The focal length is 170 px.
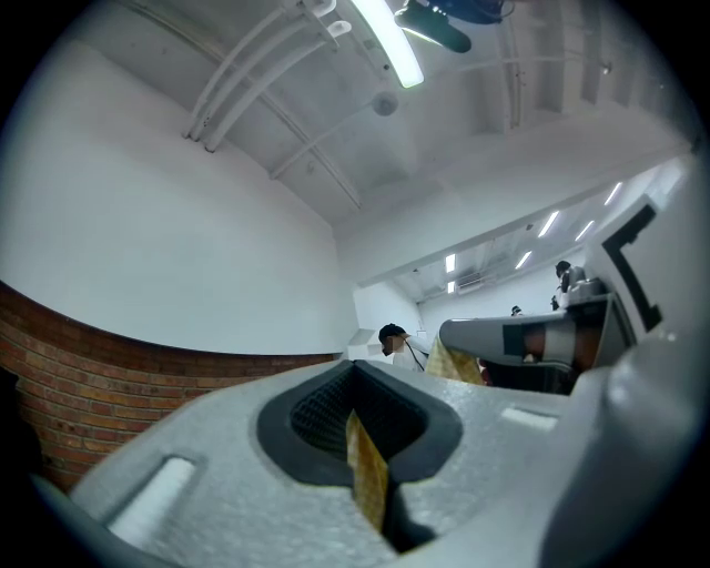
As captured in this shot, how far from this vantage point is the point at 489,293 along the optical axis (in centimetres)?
473.9

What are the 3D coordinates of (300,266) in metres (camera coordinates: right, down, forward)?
(-0.485, -0.126, 1.467)

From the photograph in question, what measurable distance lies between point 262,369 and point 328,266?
48.61 inches

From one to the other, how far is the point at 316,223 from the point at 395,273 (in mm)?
1110

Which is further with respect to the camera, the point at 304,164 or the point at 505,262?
the point at 505,262

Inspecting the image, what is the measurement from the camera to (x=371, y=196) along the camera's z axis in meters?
2.100

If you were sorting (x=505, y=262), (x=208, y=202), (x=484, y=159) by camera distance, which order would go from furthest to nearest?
(x=505, y=262) > (x=484, y=159) > (x=208, y=202)

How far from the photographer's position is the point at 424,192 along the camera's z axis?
1.743 metres

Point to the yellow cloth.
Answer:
[367, 486]

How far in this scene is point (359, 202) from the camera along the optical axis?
2.108 meters

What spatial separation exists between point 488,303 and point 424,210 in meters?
5.013

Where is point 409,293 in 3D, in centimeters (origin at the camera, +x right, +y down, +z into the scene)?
(177.2, 40.2, 515.8)

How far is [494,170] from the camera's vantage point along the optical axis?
136.0 centimetres

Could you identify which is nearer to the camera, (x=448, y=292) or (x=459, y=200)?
(x=459, y=200)

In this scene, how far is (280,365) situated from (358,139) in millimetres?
2241

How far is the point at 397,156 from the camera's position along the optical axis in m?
1.695

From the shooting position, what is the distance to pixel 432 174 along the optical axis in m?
1.742

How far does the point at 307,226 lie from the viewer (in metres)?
1.774
